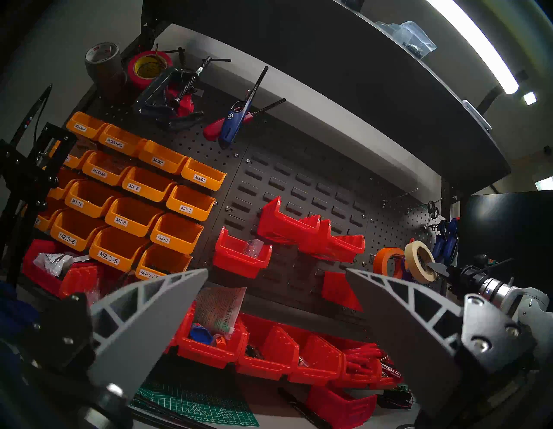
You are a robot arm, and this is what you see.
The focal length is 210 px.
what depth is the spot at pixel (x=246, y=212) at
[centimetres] 56.4
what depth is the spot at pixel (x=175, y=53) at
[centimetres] 68.6
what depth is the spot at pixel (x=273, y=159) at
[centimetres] 62.3
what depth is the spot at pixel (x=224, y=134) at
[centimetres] 46.7
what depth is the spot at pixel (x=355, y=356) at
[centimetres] 43.4
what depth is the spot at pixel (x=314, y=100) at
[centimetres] 86.7
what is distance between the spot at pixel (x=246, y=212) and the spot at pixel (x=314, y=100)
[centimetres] 62.5
